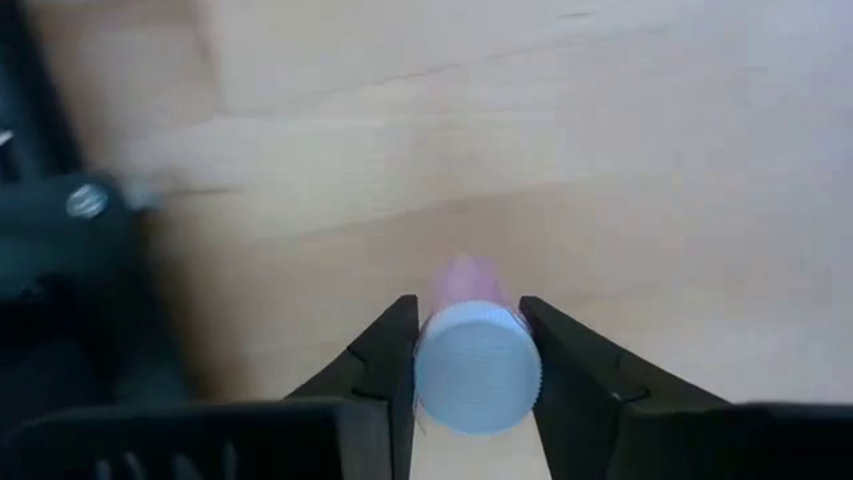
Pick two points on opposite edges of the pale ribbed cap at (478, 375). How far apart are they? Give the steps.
Physical size ≈ 2.6 cm
Endpoints: (478, 300), (478, 435)
Apparent size = 435 − 300 = 135 px
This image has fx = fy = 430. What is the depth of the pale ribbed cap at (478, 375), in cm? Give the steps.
Distance = focal length × physical size ÷ apparent size = 430 × 2.6 ÷ 135 = 8.3 cm
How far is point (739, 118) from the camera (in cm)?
15.5
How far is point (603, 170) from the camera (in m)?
0.159
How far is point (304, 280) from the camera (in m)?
0.169
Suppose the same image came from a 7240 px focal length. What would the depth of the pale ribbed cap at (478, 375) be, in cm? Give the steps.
Distance = focal length × physical size ÷ apparent size = 7240 × 2.6 ÷ 135 = 139.4 cm
